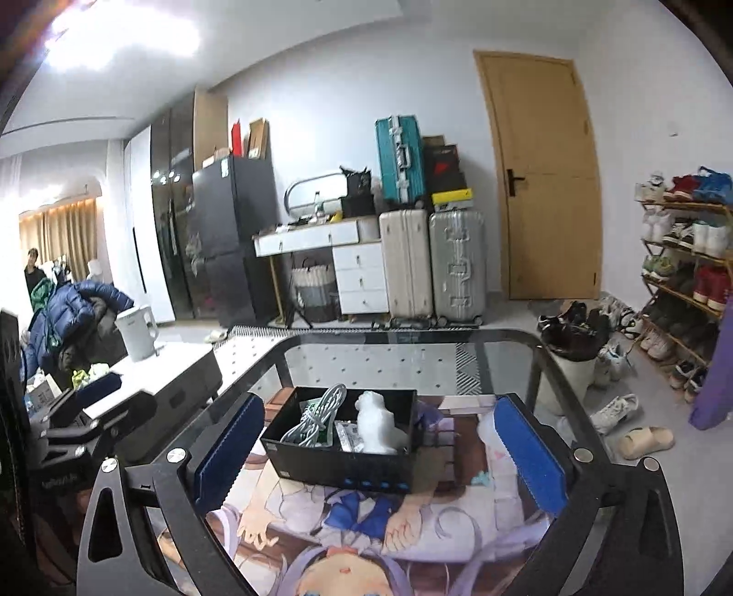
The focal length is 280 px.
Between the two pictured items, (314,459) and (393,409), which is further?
(393,409)

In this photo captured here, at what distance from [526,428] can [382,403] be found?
0.824 feet

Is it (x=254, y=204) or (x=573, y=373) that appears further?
(x=254, y=204)

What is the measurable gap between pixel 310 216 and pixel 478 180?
4.185 feet

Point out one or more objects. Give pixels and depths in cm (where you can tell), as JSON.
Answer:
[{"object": "wooden door", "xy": [545, 178], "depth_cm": 167.4}, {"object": "anime-print mat", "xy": [366, 527], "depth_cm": 23.6}, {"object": "shoe rack", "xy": [688, 266]}, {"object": "glass table", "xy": [412, 362]}, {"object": "teal suitcase", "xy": [399, 158], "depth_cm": 151.9}, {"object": "dark fridge", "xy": [228, 237], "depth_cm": 187.5}]

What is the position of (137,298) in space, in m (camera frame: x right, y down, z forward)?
(-2.799, -0.213, 2.356)

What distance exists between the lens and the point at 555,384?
43.1 centimetres

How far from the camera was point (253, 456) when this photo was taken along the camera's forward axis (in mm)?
340

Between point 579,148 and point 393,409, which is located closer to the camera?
point 393,409

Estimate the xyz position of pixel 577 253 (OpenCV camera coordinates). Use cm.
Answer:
(158.7, -51.0, 180.7)

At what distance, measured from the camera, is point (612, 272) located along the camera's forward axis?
161.8 centimetres

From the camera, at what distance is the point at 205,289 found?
220.4cm

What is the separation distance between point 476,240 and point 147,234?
122.14 inches

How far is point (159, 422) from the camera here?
2.116 feet

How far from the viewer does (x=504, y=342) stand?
2.183 feet

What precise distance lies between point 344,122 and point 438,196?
107.0cm

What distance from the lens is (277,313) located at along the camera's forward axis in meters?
2.28

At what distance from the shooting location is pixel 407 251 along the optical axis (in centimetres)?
168.6
